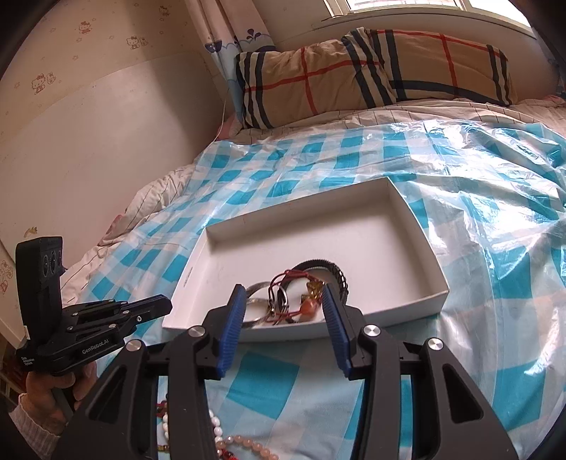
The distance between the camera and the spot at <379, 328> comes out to 8 centimeters.
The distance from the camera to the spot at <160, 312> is 18 centimeters.
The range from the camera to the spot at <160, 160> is 83 centimeters.
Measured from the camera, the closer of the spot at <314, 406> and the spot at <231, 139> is the spot at <314, 406>.
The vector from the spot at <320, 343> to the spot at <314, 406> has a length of 6 centimeters.
